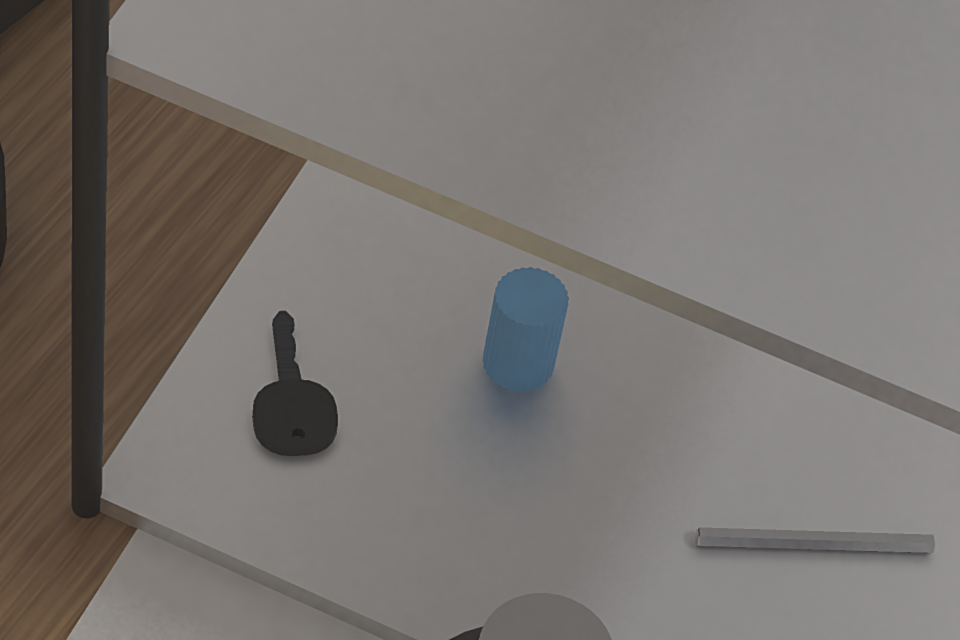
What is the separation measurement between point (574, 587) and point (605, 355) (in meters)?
0.080

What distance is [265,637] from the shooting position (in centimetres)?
77.1

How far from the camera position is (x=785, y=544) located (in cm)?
79.5

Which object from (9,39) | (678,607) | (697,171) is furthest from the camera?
(9,39)

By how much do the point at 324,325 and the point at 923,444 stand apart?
17.4 centimetres

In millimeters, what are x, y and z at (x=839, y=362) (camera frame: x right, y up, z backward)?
(76, -9, -615)

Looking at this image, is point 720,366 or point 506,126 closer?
point 506,126

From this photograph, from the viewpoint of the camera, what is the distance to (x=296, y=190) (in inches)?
33.71

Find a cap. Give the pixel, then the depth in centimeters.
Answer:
(525,329), 79.8 centimeters

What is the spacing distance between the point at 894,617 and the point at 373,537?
14.3 centimetres

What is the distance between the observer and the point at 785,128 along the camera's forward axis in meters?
0.653

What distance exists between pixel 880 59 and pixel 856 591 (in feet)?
0.598

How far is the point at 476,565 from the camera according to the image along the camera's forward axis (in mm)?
784

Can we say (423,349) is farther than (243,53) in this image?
Yes

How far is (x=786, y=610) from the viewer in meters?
0.786

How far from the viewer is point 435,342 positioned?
828 millimetres

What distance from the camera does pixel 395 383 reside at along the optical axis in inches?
32.19

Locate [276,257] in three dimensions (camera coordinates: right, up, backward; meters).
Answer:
(-0.059, 0.018, -0.840)
